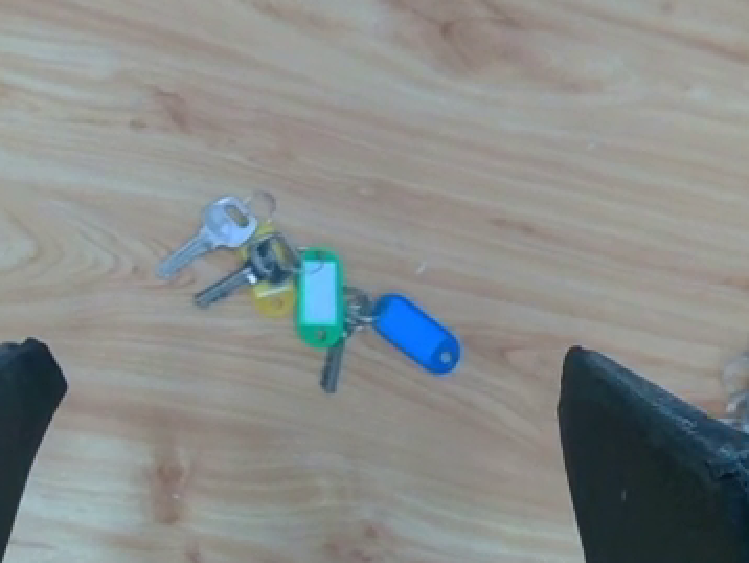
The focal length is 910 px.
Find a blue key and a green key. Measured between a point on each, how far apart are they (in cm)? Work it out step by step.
Blue key: at (415, 333), depth ≈ 42.9 cm
Green key: at (323, 271), depth ≈ 43.0 cm
Gap across the image ≈ 5.3 cm
Depth gap = 43.0 - 42.9 = 0.1 cm
Total distance = √(gap across the image² + depth gap²) = √(5.3² + 0.1²) = 5.3 cm
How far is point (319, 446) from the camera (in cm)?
40.8
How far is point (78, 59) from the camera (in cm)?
44.6
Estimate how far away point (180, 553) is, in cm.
38.1
